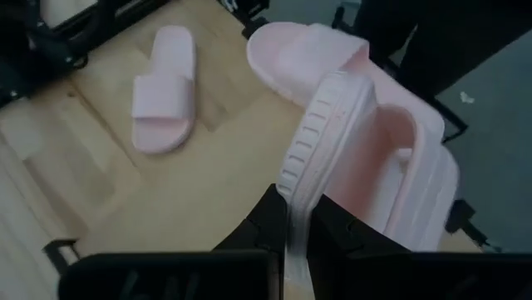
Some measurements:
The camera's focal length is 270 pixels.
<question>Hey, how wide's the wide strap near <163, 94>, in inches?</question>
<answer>3.7 in wide.</answer>
